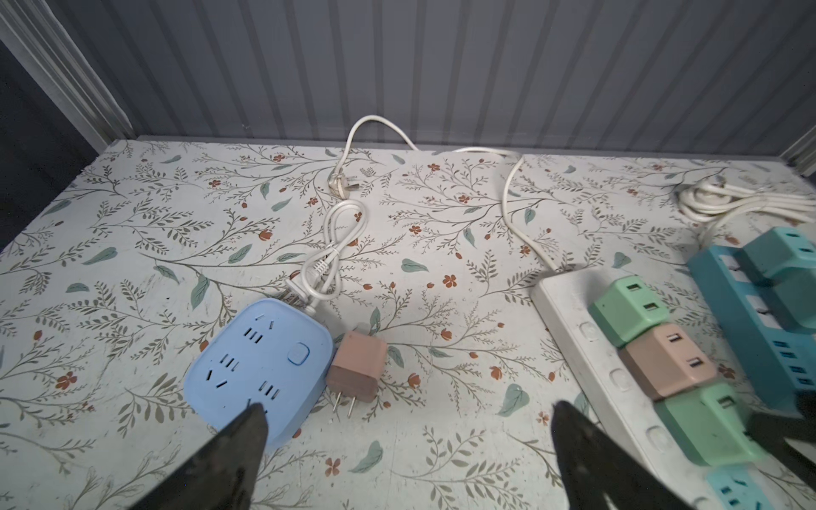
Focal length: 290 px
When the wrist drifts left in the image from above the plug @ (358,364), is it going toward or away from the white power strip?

away from

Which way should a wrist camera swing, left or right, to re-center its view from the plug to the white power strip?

right

